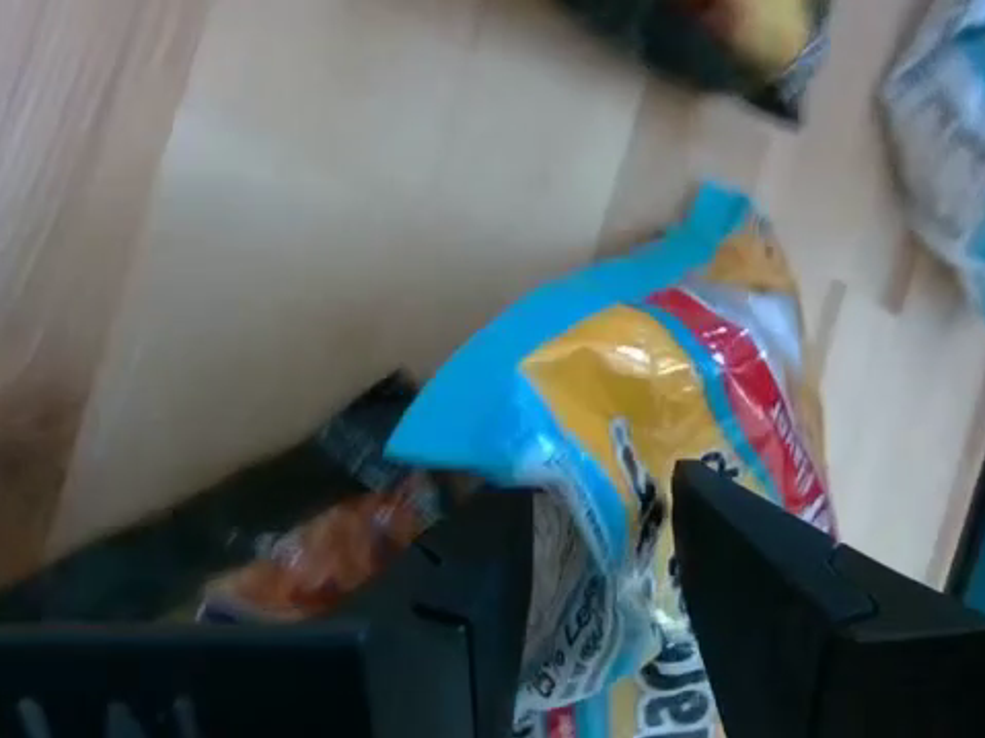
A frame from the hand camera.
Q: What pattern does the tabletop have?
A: Wood grain
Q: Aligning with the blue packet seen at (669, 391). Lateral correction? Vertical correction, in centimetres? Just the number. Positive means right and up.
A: 1.1, 1.6
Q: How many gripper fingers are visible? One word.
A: Two
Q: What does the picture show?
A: A black gripper is around a yellow, blue and red snack bag, with other packets lying on a wooden surface.
